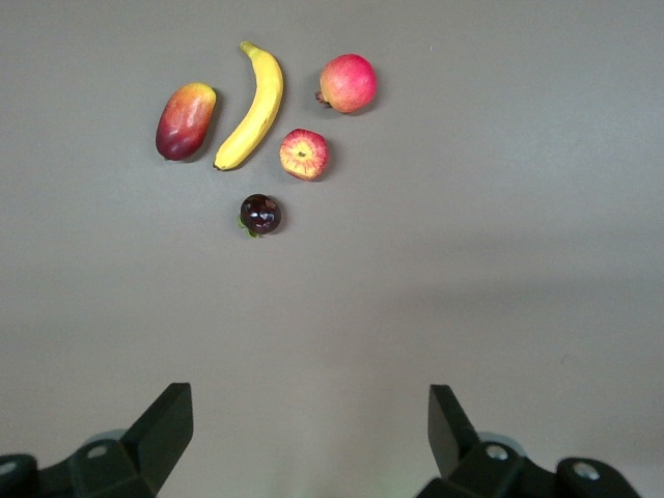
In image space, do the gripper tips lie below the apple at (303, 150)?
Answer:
yes
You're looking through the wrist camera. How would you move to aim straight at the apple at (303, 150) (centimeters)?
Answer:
left by 3.5 centimetres; up by 16.9 centimetres
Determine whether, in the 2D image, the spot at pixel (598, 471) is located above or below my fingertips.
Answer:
below
